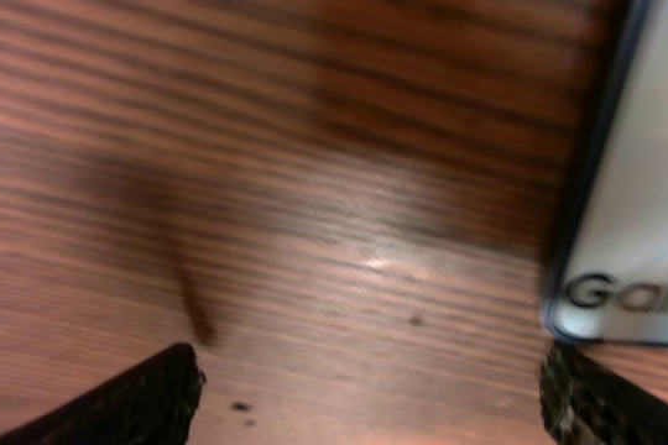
Would you say the phone located at column 661, row 265 is less than 3.4 centimetres from the gripper's fingertips?
No.
